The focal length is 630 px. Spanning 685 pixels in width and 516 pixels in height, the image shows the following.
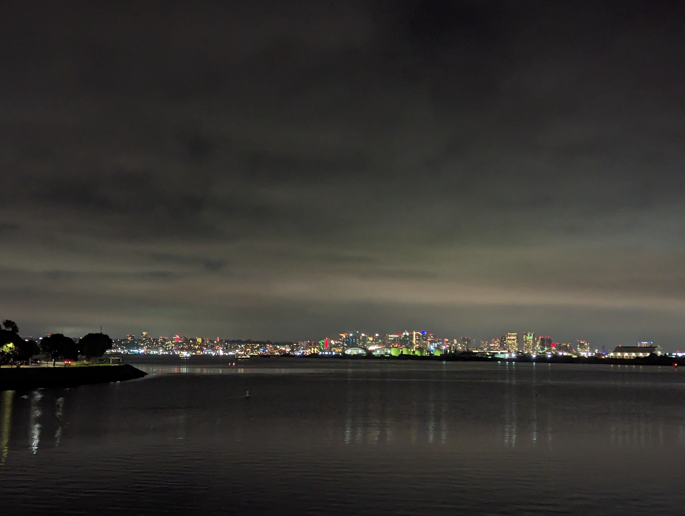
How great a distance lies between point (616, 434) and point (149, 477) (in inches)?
1029

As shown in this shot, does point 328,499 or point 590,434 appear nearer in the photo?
point 328,499

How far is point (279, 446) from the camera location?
28.7 m

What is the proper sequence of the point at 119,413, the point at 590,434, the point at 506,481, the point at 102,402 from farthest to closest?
the point at 102,402, the point at 119,413, the point at 590,434, the point at 506,481

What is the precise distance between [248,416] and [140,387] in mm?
39599

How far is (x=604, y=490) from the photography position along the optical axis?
2040 cm

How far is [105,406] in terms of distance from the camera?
50474 millimetres

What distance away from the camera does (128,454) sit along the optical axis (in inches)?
1025

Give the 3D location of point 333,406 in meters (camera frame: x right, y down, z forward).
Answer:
(-0.78, 12.42, 52.16)

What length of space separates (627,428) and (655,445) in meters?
7.17

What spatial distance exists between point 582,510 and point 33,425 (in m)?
31.0

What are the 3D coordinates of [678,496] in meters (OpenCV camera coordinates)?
(10.55, 7.51, 19.58)

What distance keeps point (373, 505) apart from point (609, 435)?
72.0 ft

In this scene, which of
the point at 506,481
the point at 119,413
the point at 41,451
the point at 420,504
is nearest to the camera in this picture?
the point at 420,504

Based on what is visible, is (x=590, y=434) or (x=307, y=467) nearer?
(x=307, y=467)

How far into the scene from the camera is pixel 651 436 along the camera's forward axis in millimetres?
34728

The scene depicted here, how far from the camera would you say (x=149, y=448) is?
27659 mm

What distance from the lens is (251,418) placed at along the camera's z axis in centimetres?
4171

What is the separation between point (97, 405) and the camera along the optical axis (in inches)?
1992

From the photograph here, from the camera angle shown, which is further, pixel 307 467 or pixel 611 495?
pixel 307 467

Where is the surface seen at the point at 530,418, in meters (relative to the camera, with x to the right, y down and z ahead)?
(13.14, 11.25, 43.54)

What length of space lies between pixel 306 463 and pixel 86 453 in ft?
31.1

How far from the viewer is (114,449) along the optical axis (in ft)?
89.9
